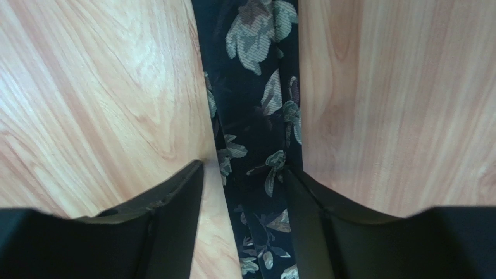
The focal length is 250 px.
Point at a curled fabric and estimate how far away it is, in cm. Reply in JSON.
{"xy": [247, 28], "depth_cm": 10.3}
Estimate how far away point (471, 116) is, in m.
0.128
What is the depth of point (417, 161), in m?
0.146
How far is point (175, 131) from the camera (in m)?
0.141
